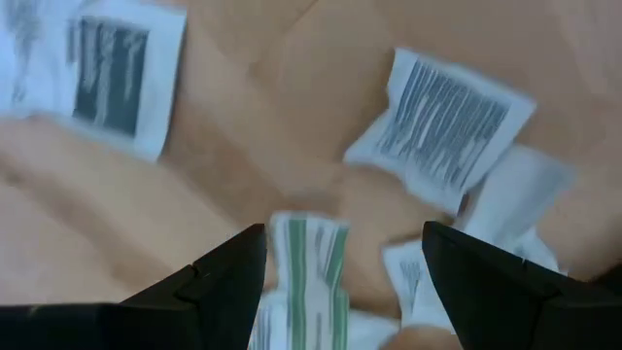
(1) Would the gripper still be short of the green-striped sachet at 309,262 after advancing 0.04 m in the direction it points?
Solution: nope
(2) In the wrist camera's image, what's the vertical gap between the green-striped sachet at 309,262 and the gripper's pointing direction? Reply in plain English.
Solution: The up/down offset of the green-striped sachet at 309,262 from the tool axis, in the gripper's own frame, is 0.024 m down.
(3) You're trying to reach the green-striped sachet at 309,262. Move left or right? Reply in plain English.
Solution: To grasp the green-striped sachet at 309,262, the jaws have to slide left.
